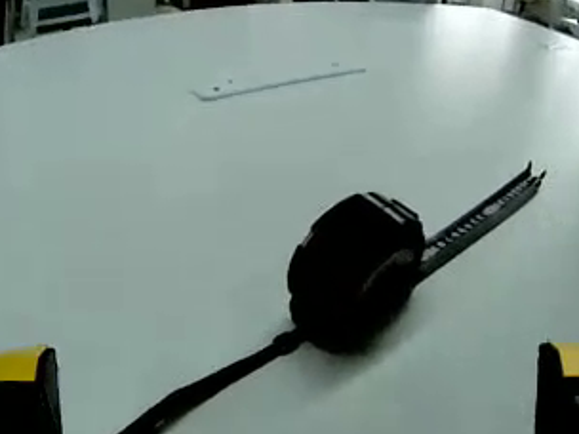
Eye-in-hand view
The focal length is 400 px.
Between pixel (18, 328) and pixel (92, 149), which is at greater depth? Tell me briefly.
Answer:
Pixel (92, 149), by depth.
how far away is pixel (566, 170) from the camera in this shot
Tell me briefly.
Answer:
Roughly 42.0 centimeters.
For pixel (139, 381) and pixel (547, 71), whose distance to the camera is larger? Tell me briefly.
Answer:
Pixel (547, 71) is further.
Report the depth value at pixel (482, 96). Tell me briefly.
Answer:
Looks like 59.1 centimeters.
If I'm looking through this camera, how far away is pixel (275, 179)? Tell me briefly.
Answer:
It's about 37.5 centimeters away.
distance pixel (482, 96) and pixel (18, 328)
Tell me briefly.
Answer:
Estimated: 68.1 centimeters.
